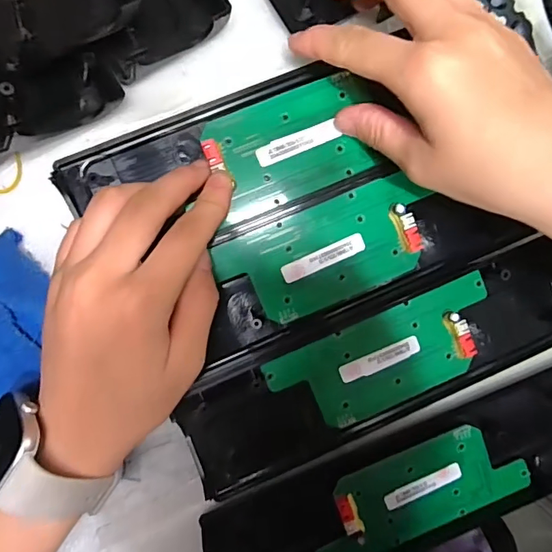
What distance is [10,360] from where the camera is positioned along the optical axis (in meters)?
0.247

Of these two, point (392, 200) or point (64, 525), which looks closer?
point (64, 525)

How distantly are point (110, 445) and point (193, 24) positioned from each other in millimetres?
219

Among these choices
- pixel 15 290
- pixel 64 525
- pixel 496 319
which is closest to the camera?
pixel 64 525

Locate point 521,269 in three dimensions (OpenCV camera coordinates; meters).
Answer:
(0.150, -0.004, 0.279)

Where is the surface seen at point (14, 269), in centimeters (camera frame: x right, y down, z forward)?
(-13.6, -0.3, 24.7)

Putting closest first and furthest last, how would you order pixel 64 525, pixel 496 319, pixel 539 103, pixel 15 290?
pixel 539 103
pixel 64 525
pixel 15 290
pixel 496 319

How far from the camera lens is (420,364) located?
267mm

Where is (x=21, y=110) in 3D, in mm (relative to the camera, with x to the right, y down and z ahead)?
(-126, -82, 238)

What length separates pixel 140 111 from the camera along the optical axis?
0.256 m

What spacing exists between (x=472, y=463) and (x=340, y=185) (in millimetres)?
182

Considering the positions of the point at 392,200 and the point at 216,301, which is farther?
the point at 392,200

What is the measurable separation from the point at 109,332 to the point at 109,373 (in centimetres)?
1.8

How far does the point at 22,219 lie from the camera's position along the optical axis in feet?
0.835

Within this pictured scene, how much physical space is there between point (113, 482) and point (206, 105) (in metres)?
0.201

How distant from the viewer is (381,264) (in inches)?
10.38

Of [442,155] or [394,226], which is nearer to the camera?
[442,155]

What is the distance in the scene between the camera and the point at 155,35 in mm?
256

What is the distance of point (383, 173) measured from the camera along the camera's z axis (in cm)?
26.0

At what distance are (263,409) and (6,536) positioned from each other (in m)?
0.137

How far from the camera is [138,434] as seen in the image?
0.705ft

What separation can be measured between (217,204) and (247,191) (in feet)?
0.092

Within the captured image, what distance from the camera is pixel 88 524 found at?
0.848ft
